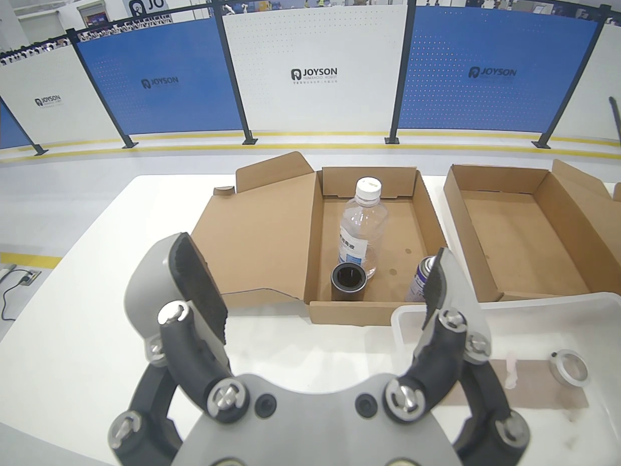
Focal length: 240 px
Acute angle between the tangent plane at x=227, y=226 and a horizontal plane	13°
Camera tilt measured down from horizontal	47°
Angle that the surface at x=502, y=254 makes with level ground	1°
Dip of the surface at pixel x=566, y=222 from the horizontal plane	85°
